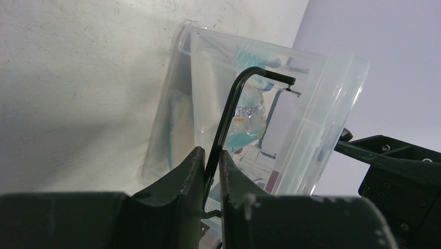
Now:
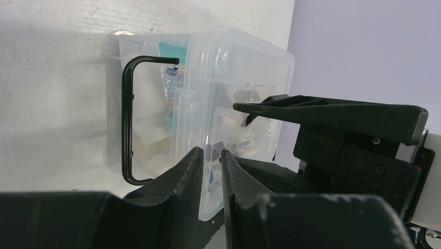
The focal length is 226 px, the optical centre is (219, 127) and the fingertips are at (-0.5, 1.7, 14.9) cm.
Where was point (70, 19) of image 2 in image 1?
[156, 1]
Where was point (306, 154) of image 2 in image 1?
[377, 197]
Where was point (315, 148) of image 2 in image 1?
[392, 193]
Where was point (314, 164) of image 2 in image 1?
[388, 210]
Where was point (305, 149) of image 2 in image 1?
[376, 191]
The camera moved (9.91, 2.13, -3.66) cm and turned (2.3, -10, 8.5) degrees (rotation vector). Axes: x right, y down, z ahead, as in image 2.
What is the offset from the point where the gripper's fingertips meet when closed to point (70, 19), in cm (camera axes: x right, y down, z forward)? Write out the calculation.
Same point in image 1: (156, 1)
Lens distortion: small
Corrected for the turn = (156, 1) rotated by (-2.3, 10, -8.5) degrees = (182, 24)
Shift in x = 182 − 70 = 112 px
Pixels from centre = 182 − 219 = -37 px
Depth = (focal length × move right − pixels from centre × move ahead) / shift = (226 × 9.91 − (-37) × (-3.66)) / 112 = (2239.66 − 135.42) / 112 = 2104.24 / 112 = 18.8 cm
Right of the camera ≈ -12.5 cm
Down from the camera ≈ -9.2 cm
Offset = (right, down, depth) − fingertips = (-12.5, -9.2, 18.8) − (-0.5, 1.7, 14.9) = (-12.0, -10.9, 3.9) cm
Between the fingers? no
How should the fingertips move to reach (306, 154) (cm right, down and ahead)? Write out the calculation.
Same point in image 1: (377, 197)
Lens distortion: small
Corrected for the turn = (377, 197) rotated by (-2.3, 10, -8.5) degrees = (459, 188)
Shift in x = 459 − 306 = 153 px
Pixels from centre = 459 − 219 = 240 px
Depth = (focal length × move right − pixels from centre × move ahead) / shift = (226 × 9.91 − 240 × (-3.66)) / 153 = (2239.66 − (-878.4)) / 153 = 3118.06 / 153 = 20.4 cm
Right of the camera = (x − centre x) × depth / focal length = (306 − 219) × 20.4 / 226 = 7.9 cm
Down from the camera = (y − centre y) × depth / focal length = (154 − 127) × 20.4 / 226 = 2.4 cm
Offset = (right, down, depth) − fingertips = (7.9, 2.4, 20.4) − (-0.5, 1.7, 14.9) = (8.4, 0.7, 5.5) cm
Between the fingers? no
